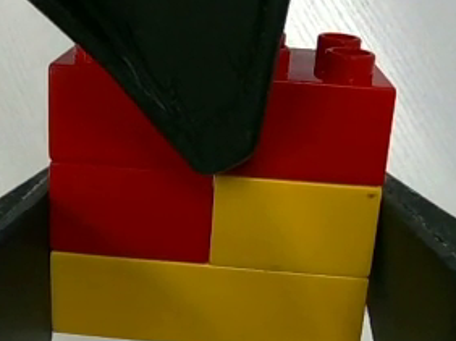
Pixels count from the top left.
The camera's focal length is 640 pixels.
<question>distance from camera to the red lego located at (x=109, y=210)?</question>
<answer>About 0.123 m.</answer>
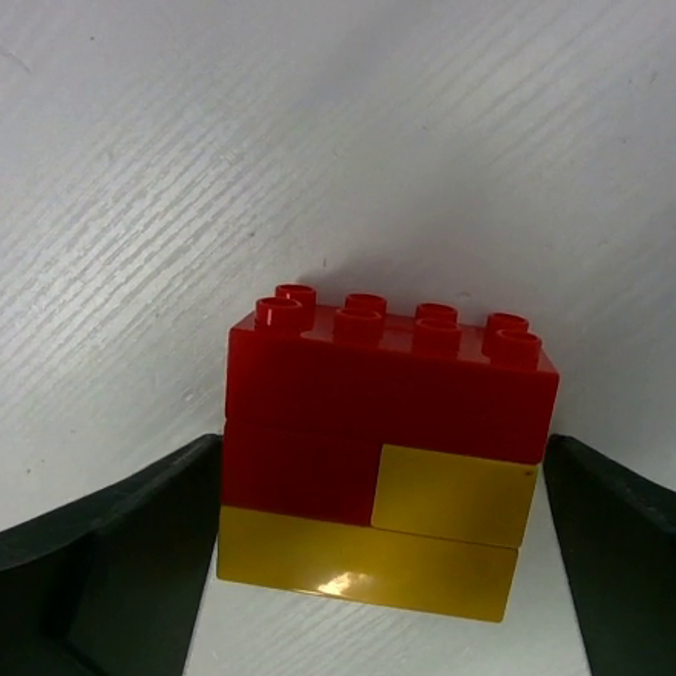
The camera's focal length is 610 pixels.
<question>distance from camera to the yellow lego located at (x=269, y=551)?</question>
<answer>About 0.127 m.</answer>
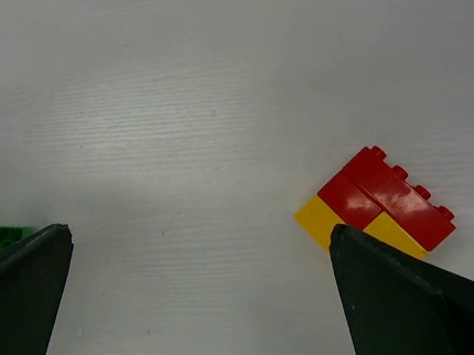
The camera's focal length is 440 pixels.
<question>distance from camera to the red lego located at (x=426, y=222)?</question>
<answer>About 0.228 m.</answer>
